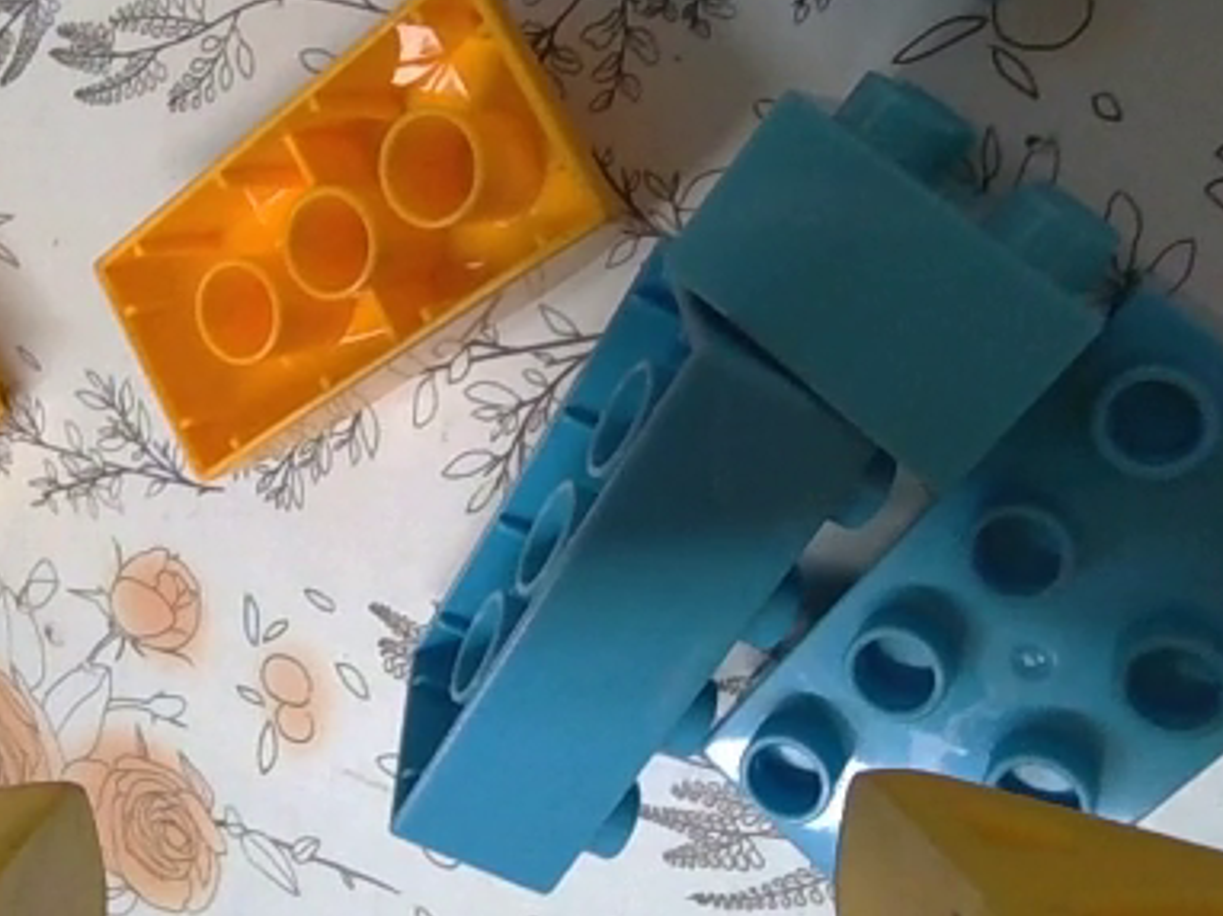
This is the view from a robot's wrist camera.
In this picture, the orange lego @ (x=427, y=174) is positioned, with respect to the blue brick @ (x=1182, y=542), to the left.
The vertical direction in the picture that takes the blue brick @ (x=1182, y=542) to the orange lego @ (x=427, y=174) is up.
